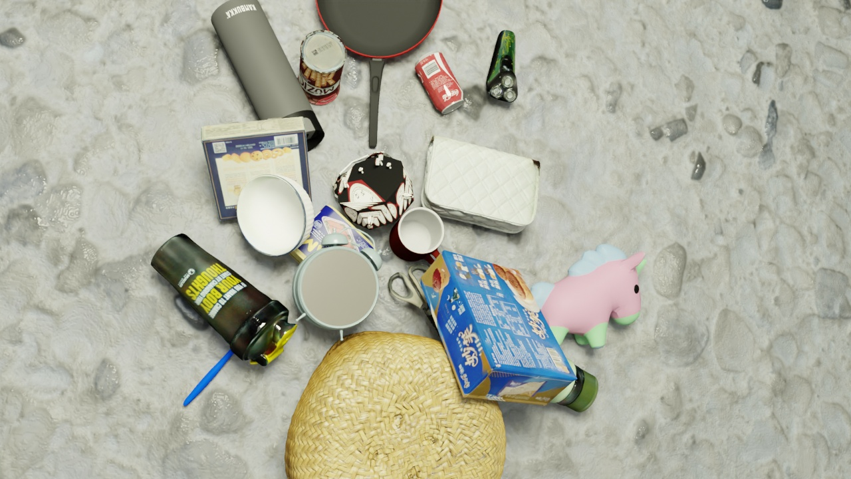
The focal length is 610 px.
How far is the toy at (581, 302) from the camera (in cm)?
100.3
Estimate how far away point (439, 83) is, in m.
1.01
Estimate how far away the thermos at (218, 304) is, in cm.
87.6
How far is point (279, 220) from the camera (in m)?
0.86
